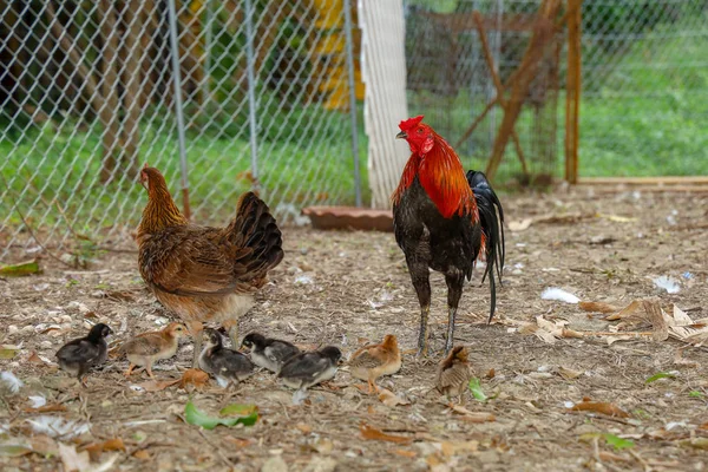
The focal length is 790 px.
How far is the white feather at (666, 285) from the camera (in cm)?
557.8
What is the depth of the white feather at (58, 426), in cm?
327.5
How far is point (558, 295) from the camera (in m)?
5.441
